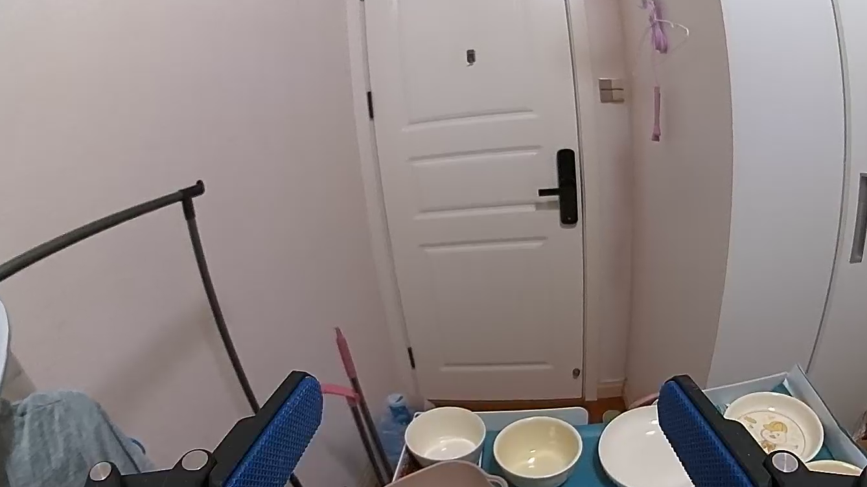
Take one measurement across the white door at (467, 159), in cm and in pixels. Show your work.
True size ≈ 69.2 cm
Edge pixels: (379, 167), (579, 150)
Size in the image = √((579 - 379)² + (167 - 150)²) = 201 px
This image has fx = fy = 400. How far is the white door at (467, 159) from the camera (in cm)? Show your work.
Depth = focal length × true size / size in the image = 400 × 69.2 / 201 = 137.7 cm
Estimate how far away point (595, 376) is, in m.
1.561
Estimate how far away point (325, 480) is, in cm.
100.7
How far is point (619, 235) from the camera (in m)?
1.353
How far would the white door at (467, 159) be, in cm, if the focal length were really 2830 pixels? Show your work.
Depth = focal length × true size / size in the image = 2830 × 69.2 / 201 = 974.3 cm
